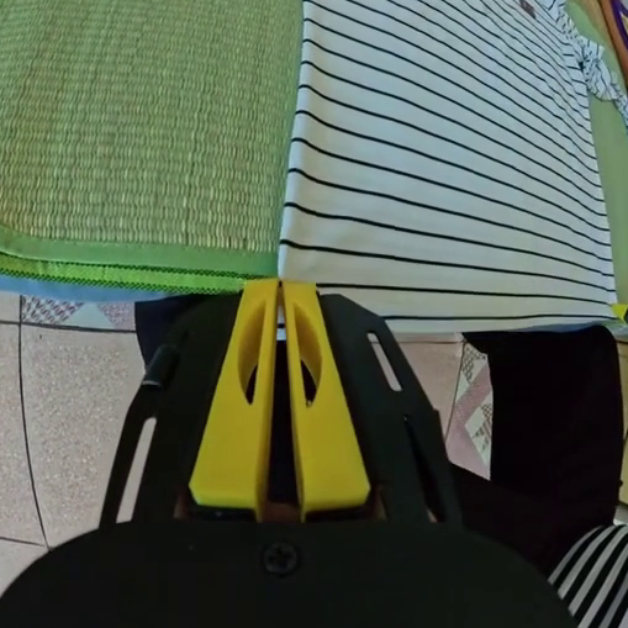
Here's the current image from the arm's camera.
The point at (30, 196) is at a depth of 19.6 cm.
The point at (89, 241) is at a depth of 22.4 cm.
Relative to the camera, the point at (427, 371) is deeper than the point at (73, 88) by 122.7 cm.
